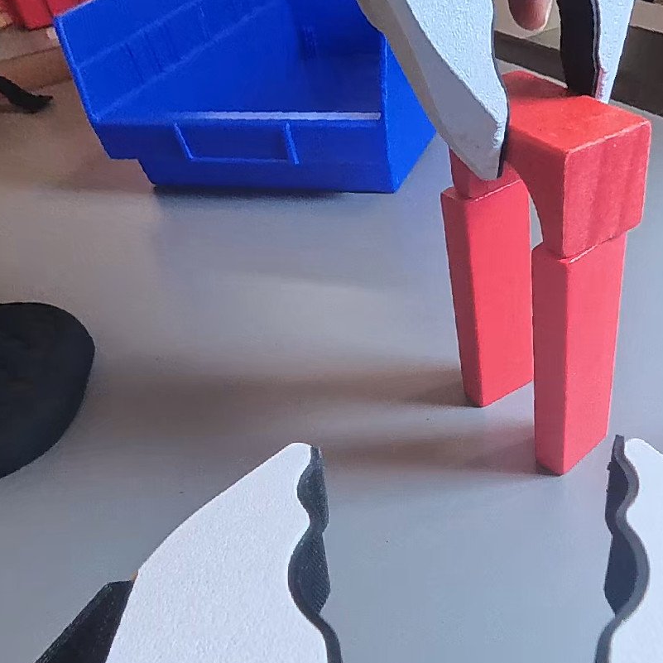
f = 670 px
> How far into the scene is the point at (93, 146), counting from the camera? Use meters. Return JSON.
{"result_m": 0.634}
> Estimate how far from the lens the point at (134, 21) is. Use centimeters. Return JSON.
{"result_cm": 55.3}
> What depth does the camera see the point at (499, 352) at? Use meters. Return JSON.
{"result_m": 0.269}
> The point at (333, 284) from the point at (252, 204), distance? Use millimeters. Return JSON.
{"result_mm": 126}
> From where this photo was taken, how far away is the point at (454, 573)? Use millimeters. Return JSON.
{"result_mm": 216}
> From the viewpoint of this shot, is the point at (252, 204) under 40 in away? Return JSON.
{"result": true}
